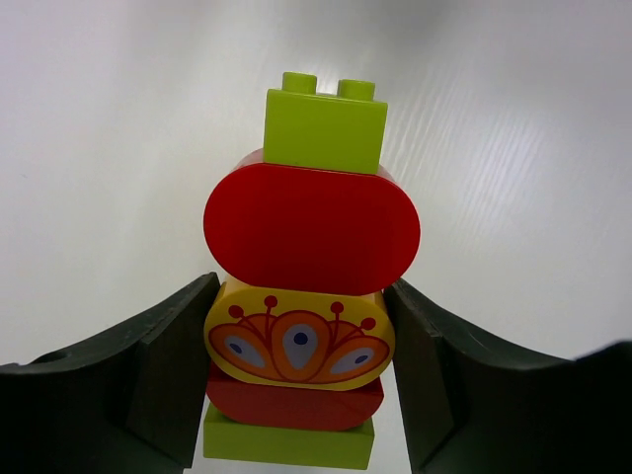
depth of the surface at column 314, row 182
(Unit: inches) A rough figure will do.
Around 4 inches.

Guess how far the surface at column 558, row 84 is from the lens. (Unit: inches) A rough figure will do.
9 inches.

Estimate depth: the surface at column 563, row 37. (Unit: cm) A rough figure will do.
23 centimetres or so.

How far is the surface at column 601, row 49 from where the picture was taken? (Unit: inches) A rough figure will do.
9 inches, roughly.

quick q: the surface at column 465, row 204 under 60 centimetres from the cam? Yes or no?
yes

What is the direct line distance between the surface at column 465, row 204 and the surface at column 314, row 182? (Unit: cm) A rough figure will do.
Around 16 centimetres.

